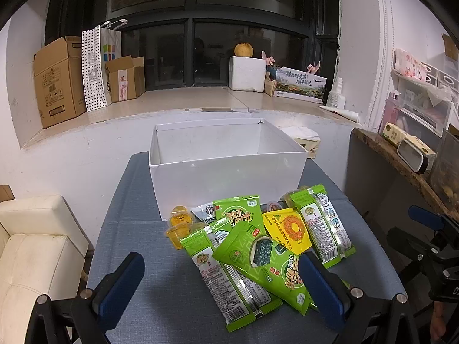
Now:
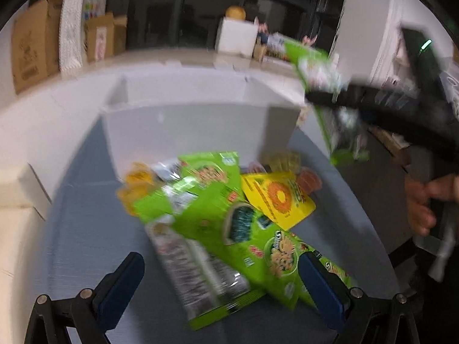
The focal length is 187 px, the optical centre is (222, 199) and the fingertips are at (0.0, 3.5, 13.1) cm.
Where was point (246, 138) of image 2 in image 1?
[264, 181]
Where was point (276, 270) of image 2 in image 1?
[290, 284]
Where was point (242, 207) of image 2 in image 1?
[263, 239]
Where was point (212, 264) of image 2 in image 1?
[242, 282]
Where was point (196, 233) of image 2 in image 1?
[229, 260]
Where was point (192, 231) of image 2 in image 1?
[226, 259]
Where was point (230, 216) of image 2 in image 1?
[254, 246]
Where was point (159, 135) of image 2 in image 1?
[195, 185]
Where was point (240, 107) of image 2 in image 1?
[258, 157]
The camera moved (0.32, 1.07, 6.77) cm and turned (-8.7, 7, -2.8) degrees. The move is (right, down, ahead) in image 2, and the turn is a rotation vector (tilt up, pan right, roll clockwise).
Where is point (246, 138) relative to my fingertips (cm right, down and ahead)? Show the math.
Same point in image 1: (264, 181)
Lens distortion: too large to triangulate
Depth ≈ 27.4 cm
Right of the camera ≈ 3.5 cm
Down from the camera ≈ -9.4 cm
Offset = (right, down, depth) − fingertips = (3.5, -9.4, 27.4) − (0.0, 3.5, 13.1) = (3.5, -12.9, 14.3) cm
Is that point where the fingertips would close? no
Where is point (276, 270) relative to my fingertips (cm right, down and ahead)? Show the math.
Same point in image 1: (290, 284)
Lens distortion: too large to triangulate
Depth ≈ 16.6 cm
Right of the camera ≈ 5.2 cm
Down from the camera ≈ 6.9 cm
Offset = (right, down, depth) − fingertips = (5.2, 6.9, 16.6) − (0.0, 3.5, 13.1) = (5.2, 3.4, 3.5) cm
Is that point where the fingertips would close? no
